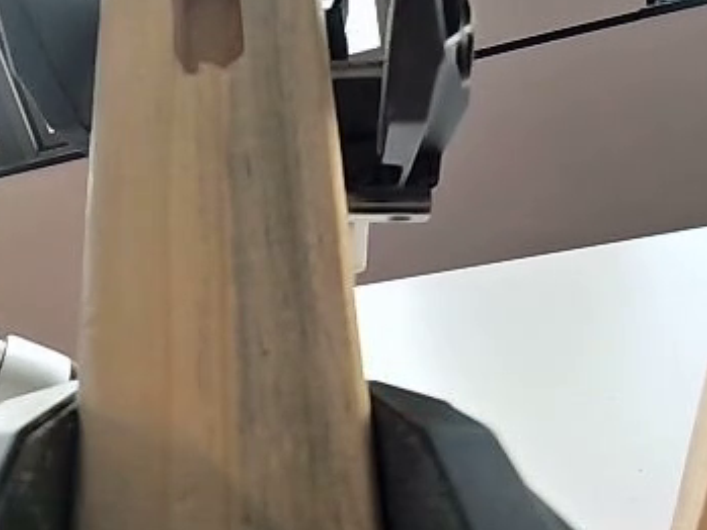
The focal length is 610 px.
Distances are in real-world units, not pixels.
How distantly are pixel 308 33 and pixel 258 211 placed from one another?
0.04 metres

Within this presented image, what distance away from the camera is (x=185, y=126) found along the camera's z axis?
102 mm

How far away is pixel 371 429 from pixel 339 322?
16mm

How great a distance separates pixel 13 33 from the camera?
18.9cm

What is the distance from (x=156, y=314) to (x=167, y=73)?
0.143 ft

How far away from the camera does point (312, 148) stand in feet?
0.34

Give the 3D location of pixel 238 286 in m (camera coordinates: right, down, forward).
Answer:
(-0.017, 0.003, 0.090)

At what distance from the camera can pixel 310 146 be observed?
0.338 feet

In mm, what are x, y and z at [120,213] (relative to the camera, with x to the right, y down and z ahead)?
(-37, -8, 96)

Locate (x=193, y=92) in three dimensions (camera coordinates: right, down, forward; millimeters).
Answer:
(-27, -29, 105)

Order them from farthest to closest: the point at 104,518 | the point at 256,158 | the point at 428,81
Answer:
the point at 428,81 → the point at 256,158 → the point at 104,518

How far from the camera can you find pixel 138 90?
0.10 m

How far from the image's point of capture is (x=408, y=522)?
0.242 ft

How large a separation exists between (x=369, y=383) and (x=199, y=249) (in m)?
0.03

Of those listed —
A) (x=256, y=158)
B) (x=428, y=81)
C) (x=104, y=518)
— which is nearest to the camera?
(x=104, y=518)

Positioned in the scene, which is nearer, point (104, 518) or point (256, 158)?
point (104, 518)

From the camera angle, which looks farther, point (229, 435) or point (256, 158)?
point (256, 158)

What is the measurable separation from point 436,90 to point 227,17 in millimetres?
75

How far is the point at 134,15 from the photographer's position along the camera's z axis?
4.41 inches

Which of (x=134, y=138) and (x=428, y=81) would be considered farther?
(x=428, y=81)

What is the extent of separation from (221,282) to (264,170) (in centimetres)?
2.0

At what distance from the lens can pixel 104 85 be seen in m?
0.11

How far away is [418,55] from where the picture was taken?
169 mm
